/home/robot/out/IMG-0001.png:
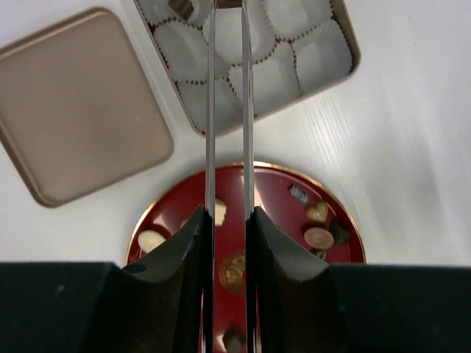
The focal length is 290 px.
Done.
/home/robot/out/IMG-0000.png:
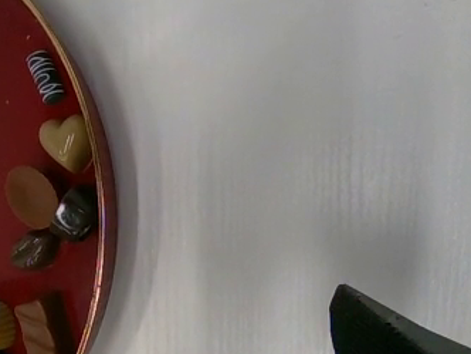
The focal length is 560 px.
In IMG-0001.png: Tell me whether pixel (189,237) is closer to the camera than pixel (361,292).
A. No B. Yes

A

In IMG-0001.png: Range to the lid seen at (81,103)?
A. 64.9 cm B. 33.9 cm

B

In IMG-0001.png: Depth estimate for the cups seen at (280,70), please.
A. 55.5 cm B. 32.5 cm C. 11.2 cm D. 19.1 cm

B

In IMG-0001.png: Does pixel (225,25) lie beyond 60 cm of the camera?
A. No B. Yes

A

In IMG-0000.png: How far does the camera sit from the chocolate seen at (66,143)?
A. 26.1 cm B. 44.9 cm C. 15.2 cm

A

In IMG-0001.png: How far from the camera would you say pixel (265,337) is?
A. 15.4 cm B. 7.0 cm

B

